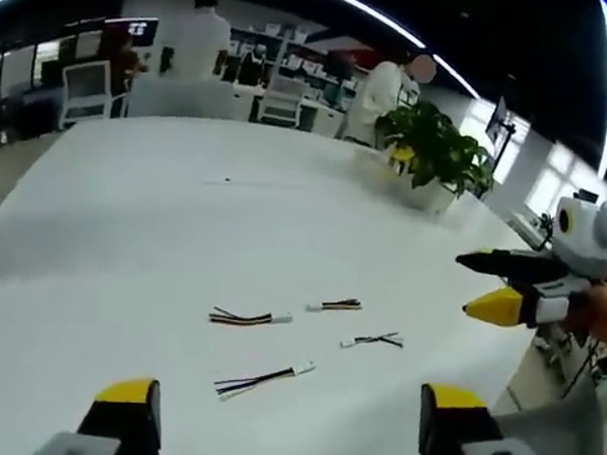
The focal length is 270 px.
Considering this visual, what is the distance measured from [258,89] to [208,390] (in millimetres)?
3116

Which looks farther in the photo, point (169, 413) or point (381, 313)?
point (381, 313)

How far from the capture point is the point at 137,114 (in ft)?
2.775

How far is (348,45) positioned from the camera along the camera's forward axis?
430.7 cm

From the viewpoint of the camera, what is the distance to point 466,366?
29.4 cm

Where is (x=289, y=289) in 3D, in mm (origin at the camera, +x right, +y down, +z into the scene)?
(-17, 78, 327)

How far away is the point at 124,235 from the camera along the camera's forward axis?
30.7cm

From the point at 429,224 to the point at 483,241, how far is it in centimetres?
31.8

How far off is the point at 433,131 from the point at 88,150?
3.042 feet

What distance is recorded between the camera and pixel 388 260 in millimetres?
463

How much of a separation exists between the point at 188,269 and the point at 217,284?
4.3 cm

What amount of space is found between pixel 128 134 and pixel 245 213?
530 mm

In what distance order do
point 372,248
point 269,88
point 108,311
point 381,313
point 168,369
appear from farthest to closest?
point 269,88
point 372,248
point 381,313
point 108,311
point 168,369

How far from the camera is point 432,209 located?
0.744 meters

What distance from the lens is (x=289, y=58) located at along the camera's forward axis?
162.00 inches

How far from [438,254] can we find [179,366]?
0.572 metres

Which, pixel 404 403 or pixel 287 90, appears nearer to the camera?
pixel 404 403

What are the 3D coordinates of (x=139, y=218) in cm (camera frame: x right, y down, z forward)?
(-24.9, -2.1, 34.8)

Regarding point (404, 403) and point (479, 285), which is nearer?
point (404, 403)

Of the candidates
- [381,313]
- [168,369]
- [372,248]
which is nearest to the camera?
[168,369]

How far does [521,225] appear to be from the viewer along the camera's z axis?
7.885 feet

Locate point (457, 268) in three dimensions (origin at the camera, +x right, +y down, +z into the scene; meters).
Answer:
(0.364, 0.085, 0.541)

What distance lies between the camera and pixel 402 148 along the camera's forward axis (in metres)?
0.682
